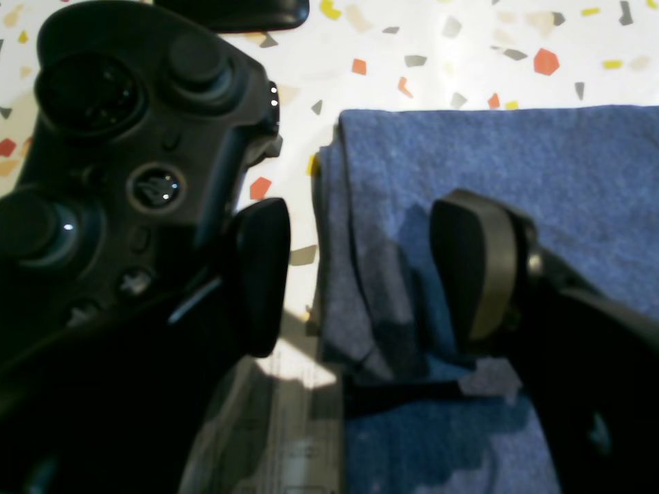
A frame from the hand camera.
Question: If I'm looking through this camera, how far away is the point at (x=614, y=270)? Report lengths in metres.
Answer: 0.136 metres

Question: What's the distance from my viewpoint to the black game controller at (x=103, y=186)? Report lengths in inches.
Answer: 5.1 inches

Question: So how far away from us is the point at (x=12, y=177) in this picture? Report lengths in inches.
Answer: 7.3 inches

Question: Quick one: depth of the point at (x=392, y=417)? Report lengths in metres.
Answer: 0.128 metres

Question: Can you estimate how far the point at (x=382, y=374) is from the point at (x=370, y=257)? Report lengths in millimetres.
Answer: 43 millimetres

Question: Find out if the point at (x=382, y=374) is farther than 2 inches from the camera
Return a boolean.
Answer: True

